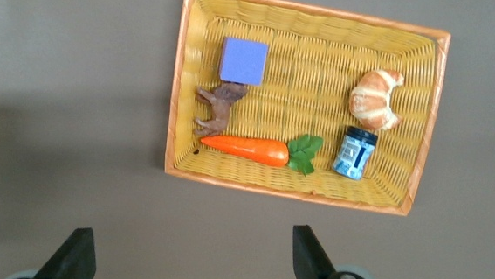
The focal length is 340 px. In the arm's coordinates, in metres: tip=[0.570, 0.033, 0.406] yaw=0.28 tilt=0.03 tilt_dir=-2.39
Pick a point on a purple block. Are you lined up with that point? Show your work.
Purple block: pixel (244, 58)
Where the gripper would land: (215, 114)
Gap right in the picture ~ 0.044 m
Gap up in the picture ~ 0.087 m
Picture right, in the arm's axes = (cos(yaw), sin(yaw)) = (cos(0.28), sin(0.28)) = (0.961, 0.276)
Picture up, in the arm's axes = (-sin(yaw), cos(yaw)) = (-0.276, 0.961)
Move = gap right * picture right + gap up * picture up = 0.044 * (0.961, 0.276) + 0.087 * (-0.276, 0.961) = (0.018, 0.096) m
Target = tip + move = (0.570, 0.033) + (0.018, 0.096) = (0.588, 0.129) m
Distance to move = sqrt(0.018**2 + 0.096**2) = 0.098 m
Lined up (within 0.02 m)? 0.098 >= 0.02, so no
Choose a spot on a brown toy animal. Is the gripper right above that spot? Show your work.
Brown toy animal: pixel (228, 93)
Where the gripper would land: (215, 114)
Gap right in the picture ~ 0.020 m
Gap up in the picture ~ 0.035 m
Picture right, in the arm's axes = (cos(yaw), sin(yaw)) = (cos(0.28), sin(0.28)) = (0.961, 0.276)
Picture up, in the arm's axes = (-sin(yaw), cos(yaw)) = (-0.276, 0.961)
Move = gap right * picture right + gap up * picture up = 0.020 * (0.961, 0.276) + 0.035 * (-0.276, 0.961) = (0.010, 0.039) m
Target = tip + move = (0.570, 0.033) + (0.010, 0.039) = (0.580, 0.072) m
Distance to move = sqrt(0.010**2 + 0.039**2) = 0.040 m
Lined up (within 0.02 m)? 0.040 >= 0.02, so no
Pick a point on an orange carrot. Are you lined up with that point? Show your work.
Orange carrot: pixel (264, 150)
Where the gripper would land: (215, 114)
Gap right in the picture ~ 0.078 m
Gap up in the picture ~ -0.059 m
Picture right, in the arm's axes = (cos(yaw), sin(yaw)) = (cos(0.28), sin(0.28)) = (0.961, 0.276)
Picture up, in the arm's axes = (-sin(yaw), cos(yaw)) = (-0.276, 0.961)
Move = gap right * picture right + gap up * picture up = 0.078 * (0.961, 0.276) + (-0.059) * (-0.276, 0.961) = (0.091, -0.035) m
Target = tip + move = (0.570, 0.033) + (0.091, -0.035) = (0.661, -0.002) m
Distance to move = sqrt(0.091**2 + (-0.035)**2) = 0.097 m
Lined up (within 0.02 m)? 0.097 >= 0.02, so no
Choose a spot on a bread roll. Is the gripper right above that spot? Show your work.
Bread roll: pixel (369, 98)
Where the gripper would land: (215, 114)
Gap right in the picture ~ 0.237 m
Gap up in the picture ~ 0.024 m
Picture right, in the arm's axes = (cos(yaw), sin(yaw)) = (cos(0.28), sin(0.28)) = (0.961, 0.276)
Picture up, in the arm's axes = (-sin(yaw), cos(yaw)) = (-0.276, 0.961)
Move = gap right * picture right + gap up * picture up = 0.237 * (0.961, 0.276) + 0.024 * (-0.276, 0.961) = (0.221, 0.088) m
Target = tip + move = (0.570, 0.033) + (0.221, 0.088) = (0.791, 0.121) m
Distance to move = sqrt(0.221**2 + 0.088**2) = 0.238 m
Lined up (within 0.02 m)? 0.238 >= 0.02, so no
